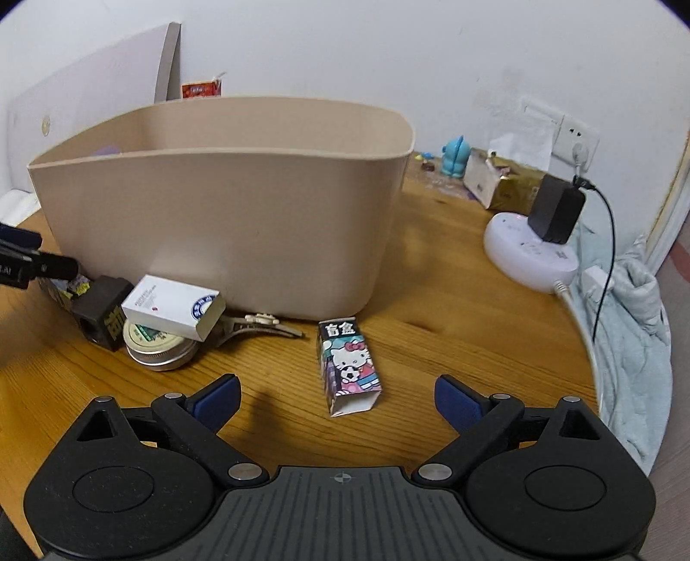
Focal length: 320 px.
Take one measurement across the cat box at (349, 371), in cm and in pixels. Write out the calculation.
Actual span: about 5.5 cm
Endpoints: (339, 319), (357, 412)
Span in the image = sqrt((357 - 339)^2 + (412 - 319)^2) = 95 px
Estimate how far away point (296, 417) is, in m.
0.168
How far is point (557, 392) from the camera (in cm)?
19.3
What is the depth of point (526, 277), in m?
0.277
